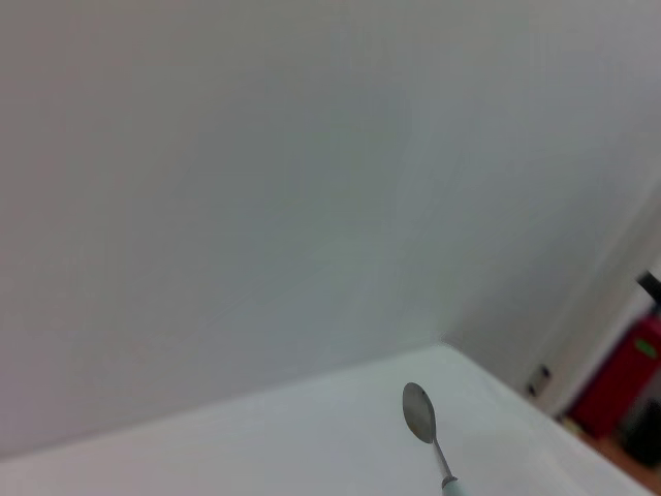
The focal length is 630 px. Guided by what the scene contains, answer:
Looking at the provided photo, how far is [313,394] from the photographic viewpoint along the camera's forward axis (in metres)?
0.664

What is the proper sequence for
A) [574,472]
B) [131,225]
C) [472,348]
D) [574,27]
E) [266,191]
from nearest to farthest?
[131,225] < [266,191] < [574,27] < [574,472] < [472,348]

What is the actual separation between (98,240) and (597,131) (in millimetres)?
671

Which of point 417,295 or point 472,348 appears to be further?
point 472,348

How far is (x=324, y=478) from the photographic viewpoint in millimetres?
549

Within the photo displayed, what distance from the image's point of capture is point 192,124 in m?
0.373

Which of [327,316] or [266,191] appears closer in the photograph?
[266,191]

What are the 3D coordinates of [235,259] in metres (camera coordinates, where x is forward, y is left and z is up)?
(0.468, 0.065, -0.007)

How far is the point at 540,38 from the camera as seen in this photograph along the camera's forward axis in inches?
23.77

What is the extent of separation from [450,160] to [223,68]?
306mm

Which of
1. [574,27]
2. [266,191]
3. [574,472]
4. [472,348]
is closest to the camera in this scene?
[266,191]

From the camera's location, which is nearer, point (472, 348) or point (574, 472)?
point (574, 472)

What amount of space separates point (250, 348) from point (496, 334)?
1.754 feet

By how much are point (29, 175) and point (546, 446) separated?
2.324 feet

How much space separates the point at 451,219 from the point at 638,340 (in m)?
0.861

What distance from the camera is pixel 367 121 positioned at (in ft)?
1.600

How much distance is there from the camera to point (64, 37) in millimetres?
296

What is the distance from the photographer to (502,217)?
2.521 ft

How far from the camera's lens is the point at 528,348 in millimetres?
1103

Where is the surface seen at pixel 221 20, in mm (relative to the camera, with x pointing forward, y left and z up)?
(349, 56, 127)

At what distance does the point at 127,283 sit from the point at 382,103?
23.4 cm

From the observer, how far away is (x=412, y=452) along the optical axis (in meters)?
0.651

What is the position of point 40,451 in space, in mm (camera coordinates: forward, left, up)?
(440, 196, -139)
